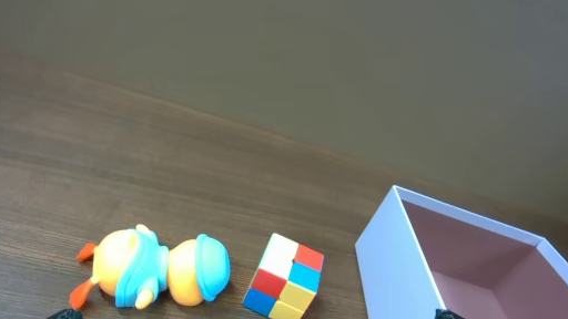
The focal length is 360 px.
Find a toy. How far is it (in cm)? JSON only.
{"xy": [139, 269], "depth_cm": 25.9}
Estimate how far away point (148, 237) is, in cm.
28.2
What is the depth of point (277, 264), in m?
0.292
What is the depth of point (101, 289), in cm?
28.0
